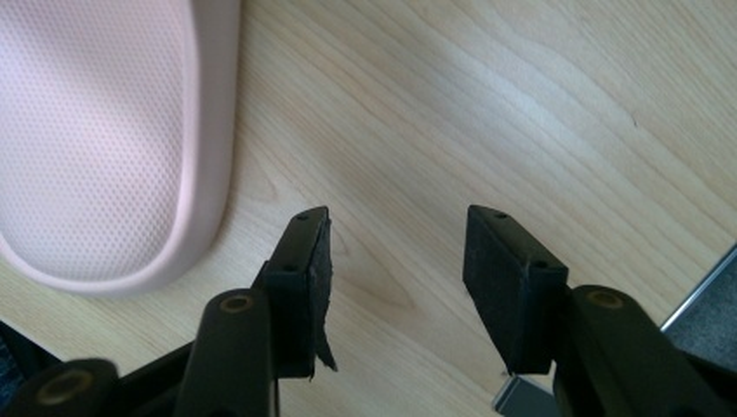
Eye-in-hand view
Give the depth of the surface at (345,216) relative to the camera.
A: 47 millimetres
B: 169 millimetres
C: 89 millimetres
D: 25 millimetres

B

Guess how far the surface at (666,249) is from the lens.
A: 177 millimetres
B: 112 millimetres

A

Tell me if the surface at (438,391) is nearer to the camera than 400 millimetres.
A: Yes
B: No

A

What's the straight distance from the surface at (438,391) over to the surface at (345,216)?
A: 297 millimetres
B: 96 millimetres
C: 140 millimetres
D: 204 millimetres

B

